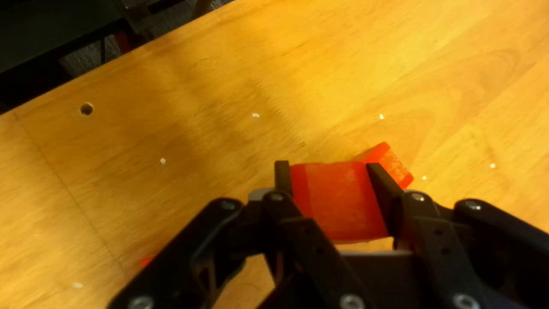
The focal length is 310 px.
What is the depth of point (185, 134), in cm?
24.7
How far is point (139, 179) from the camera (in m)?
0.234
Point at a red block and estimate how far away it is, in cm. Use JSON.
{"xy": [341, 201], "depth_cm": 14.5}
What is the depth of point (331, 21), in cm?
29.6
